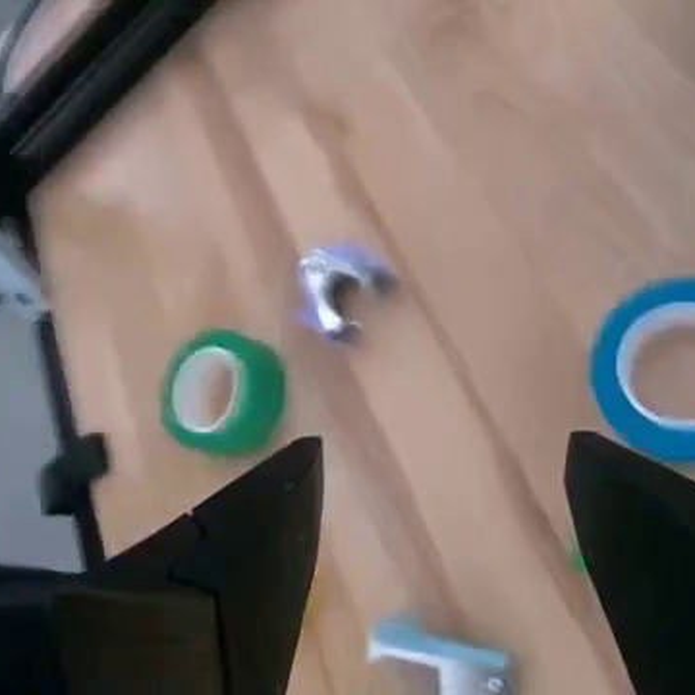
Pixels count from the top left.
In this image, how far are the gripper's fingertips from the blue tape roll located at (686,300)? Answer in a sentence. Measured from the fingertips, the blue tape roll is 14.6 cm away.
